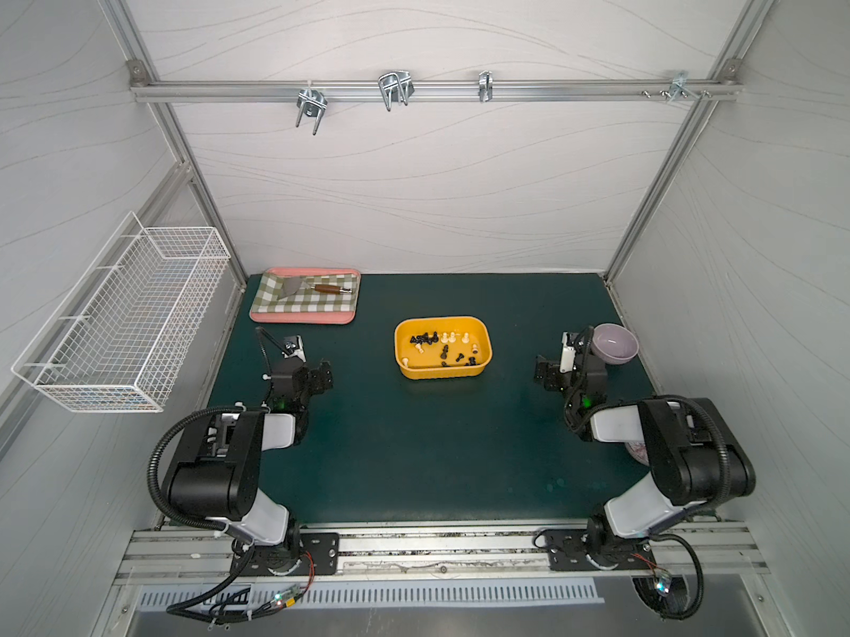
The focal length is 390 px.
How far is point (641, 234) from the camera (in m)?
1.117
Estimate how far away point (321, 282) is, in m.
1.213
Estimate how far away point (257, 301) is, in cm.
115.2
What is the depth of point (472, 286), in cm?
121.1
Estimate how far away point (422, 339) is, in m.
1.074
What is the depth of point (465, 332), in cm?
106.4
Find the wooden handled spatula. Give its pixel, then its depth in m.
(291, 285), 1.204 m
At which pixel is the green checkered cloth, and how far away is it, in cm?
(268, 298), 117.0 cm
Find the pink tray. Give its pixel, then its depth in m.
(332, 317), 1.128 m
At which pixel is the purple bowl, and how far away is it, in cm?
(611, 343), 104.9 cm
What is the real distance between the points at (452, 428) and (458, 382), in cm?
13.2
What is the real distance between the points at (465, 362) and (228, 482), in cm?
67.6
